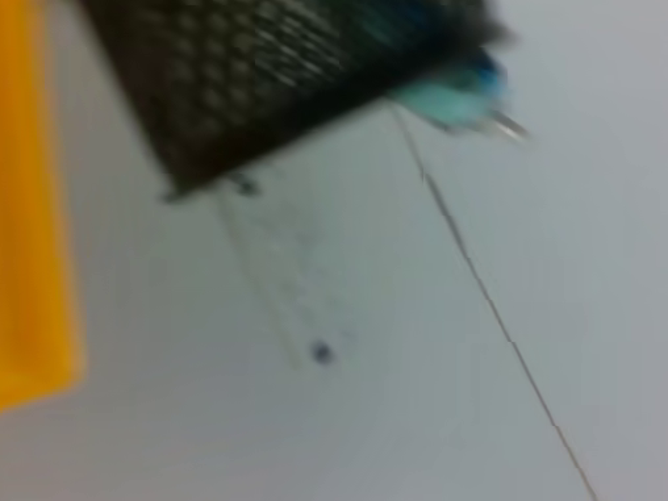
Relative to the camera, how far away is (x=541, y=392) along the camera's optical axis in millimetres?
488

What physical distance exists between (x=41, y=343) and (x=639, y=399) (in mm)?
506

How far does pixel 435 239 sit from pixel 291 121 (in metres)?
0.33

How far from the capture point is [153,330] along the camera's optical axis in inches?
13.63

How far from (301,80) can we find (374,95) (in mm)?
13

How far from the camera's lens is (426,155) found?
47.1cm

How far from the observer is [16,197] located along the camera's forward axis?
106 mm

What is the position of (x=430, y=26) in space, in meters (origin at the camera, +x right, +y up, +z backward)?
(0.018, 0.041, -0.145)

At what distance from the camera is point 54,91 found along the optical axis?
13.44 inches

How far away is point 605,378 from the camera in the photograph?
0.53 meters

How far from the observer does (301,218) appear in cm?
40.5

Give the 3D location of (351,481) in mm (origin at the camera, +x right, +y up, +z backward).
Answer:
(9, -113, -390)

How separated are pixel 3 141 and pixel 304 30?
0.195ft

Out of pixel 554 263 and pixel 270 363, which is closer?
pixel 270 363

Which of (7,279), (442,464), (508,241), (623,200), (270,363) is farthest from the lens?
(623,200)

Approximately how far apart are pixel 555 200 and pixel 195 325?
28.7cm

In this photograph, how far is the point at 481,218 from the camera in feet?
1.60

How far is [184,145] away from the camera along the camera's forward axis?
0.15 m

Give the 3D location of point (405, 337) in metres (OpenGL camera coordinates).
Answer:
(0.039, -0.047, -0.431)

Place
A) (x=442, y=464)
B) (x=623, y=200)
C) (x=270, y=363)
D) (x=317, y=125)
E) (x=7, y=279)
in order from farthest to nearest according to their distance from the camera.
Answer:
(x=623, y=200) > (x=442, y=464) > (x=270, y=363) > (x=317, y=125) > (x=7, y=279)

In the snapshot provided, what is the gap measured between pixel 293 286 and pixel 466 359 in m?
0.12

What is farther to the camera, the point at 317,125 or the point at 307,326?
the point at 307,326

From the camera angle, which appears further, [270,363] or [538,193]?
[538,193]
